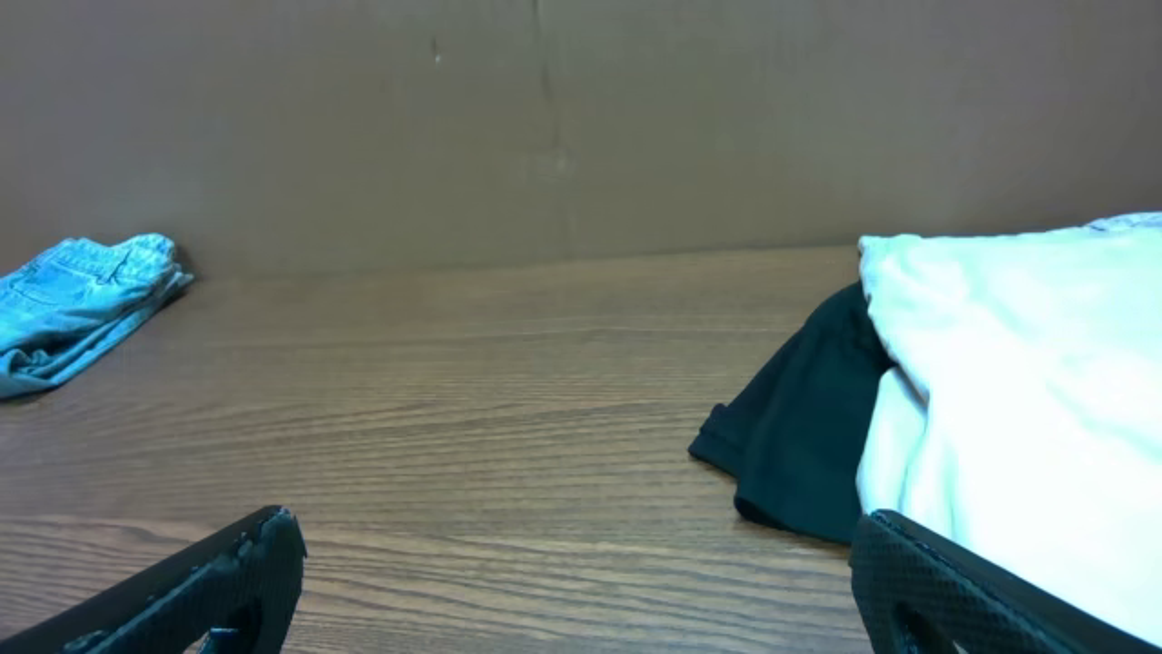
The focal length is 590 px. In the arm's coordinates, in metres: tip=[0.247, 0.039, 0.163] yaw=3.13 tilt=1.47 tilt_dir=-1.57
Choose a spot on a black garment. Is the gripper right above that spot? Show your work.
Black garment: pixel (808, 426)
Spot straight below the gripper: below the image
Gap right in the image: about 0.115 m
Gap up in the image: about 0.201 m
Image right, in the arm's axes = (cos(yaw), sin(yaw)) = (cos(3.13), sin(3.13)) = (-1.000, 0.012)
Image up, in the arm's axes = (-sin(yaw), cos(yaw)) = (-0.012, -1.000)
Move = gap right * image right + gap up * image up = 0.115 * (-1.000, 0.012) + 0.201 * (-0.012, -1.000) = (-0.117, -0.200) m
Goal = tip + move = (0.247, 0.039) + (-0.117, -0.200) = (0.130, -0.161) m
Length of the move = sqrt((-0.117)^2 + (-0.200)^2) = 0.232 m
Lined up (within 0.02 m)? 0.232 >= 0.02, so no
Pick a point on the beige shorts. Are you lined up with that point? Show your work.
Beige shorts: pixel (1017, 402)
Spot straight below the gripper: below the image
Gap right in the image: about 0.199 m
Gap up in the image: about 0.163 m
Image right, in the arm's axes = (cos(yaw), sin(yaw)) = (cos(3.13), sin(3.13)) = (-1.000, 0.012)
Image up, in the arm's axes = (-sin(yaw), cos(yaw)) = (-0.012, -1.000)
Move = gap right * image right + gap up * image up = 0.199 * (-1.000, 0.012) + 0.163 * (-0.012, -1.000) = (-0.201, -0.161) m
Goal = tip + move = (0.247, 0.039) + (-0.201, -0.161) = (0.046, -0.122) m
Length of the move = sqrt((-0.201)^2 + (-0.161)^2) = 0.258 m
Lined up (within 0.02 m)? 0.258 >= 0.02, so no
